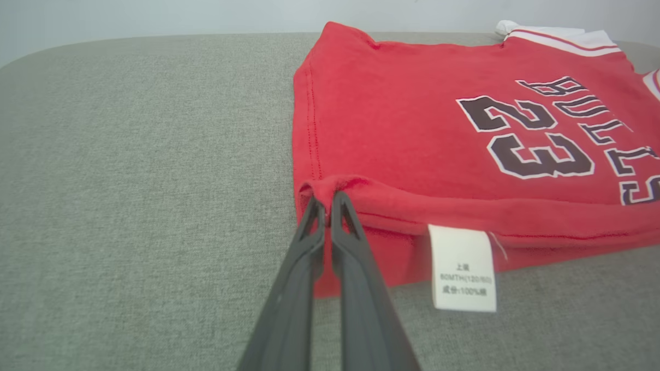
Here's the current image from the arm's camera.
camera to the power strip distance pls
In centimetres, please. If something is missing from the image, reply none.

none

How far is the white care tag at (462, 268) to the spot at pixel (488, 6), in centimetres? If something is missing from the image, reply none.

60 centimetres

